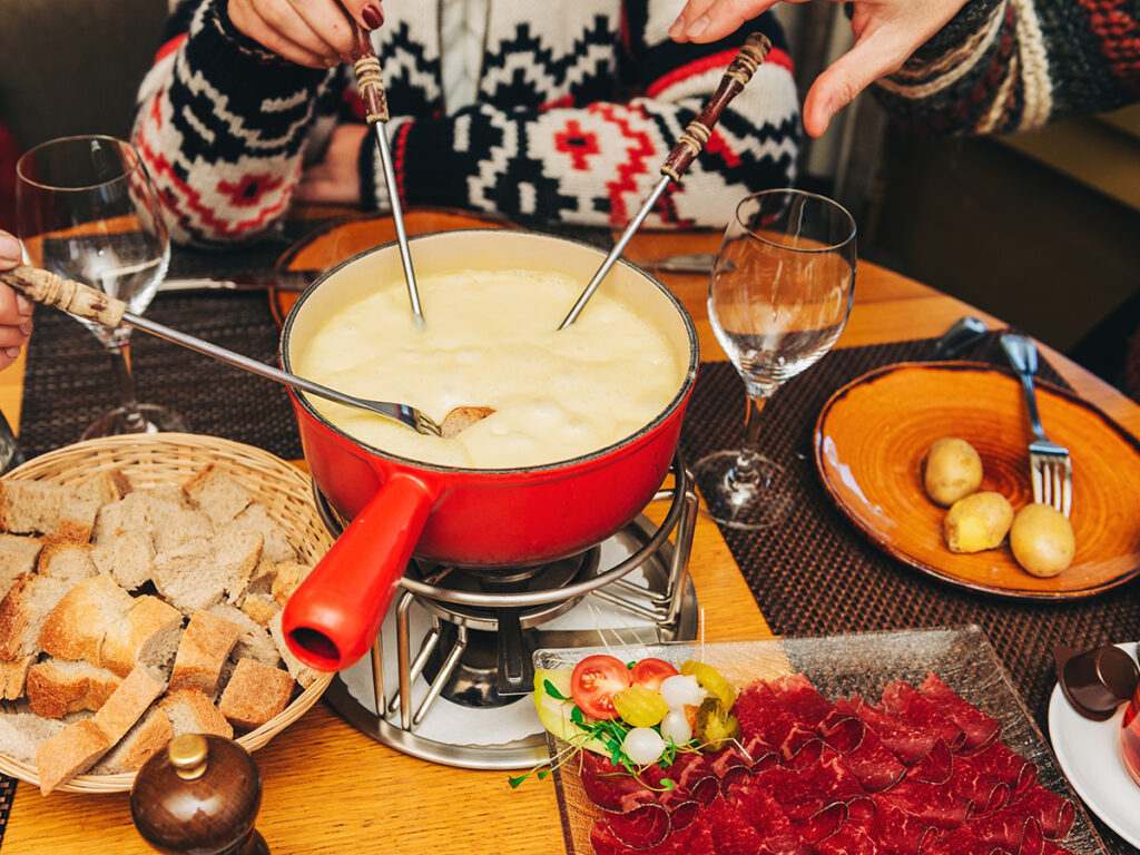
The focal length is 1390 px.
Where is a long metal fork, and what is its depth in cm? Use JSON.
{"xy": [1040, 446], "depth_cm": 90.8}
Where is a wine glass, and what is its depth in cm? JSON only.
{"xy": [773, 331], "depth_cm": 83.9}
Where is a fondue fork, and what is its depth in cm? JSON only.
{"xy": [377, 128], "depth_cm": 74.8}
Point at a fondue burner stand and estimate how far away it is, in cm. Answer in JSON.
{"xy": [499, 631], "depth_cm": 74.2}
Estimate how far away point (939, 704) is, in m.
0.721
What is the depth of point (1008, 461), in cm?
92.3
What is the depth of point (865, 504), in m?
0.871
